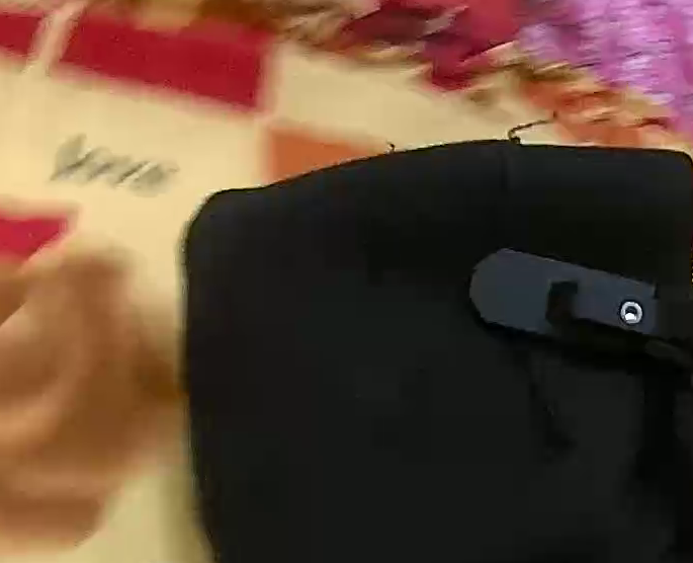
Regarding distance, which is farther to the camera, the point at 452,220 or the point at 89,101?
the point at 89,101

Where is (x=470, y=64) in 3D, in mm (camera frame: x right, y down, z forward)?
(179, -331, 884)

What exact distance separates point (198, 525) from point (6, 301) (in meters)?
0.105

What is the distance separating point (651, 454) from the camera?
13.8 cm

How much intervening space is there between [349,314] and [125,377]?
0.275 feet

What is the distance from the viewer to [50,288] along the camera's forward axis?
205mm

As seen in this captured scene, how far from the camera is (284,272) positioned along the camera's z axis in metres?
0.155

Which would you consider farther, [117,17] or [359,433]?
[117,17]

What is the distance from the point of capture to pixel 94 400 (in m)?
0.177

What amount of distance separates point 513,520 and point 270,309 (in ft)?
0.251

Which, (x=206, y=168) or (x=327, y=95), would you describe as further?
(x=327, y=95)

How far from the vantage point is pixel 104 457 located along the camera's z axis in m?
0.163

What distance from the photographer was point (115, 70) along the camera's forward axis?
303 mm

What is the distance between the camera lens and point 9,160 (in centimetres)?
25.7

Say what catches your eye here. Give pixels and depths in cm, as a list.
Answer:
- pink quilt (664, 56): 115.0 cm
- black pants (429, 440): 13.5 cm

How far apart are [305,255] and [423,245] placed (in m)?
0.029

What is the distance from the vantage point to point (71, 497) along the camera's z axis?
0.489 feet

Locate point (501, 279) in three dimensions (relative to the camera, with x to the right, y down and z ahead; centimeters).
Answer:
(3.6, -0.1, 14.5)
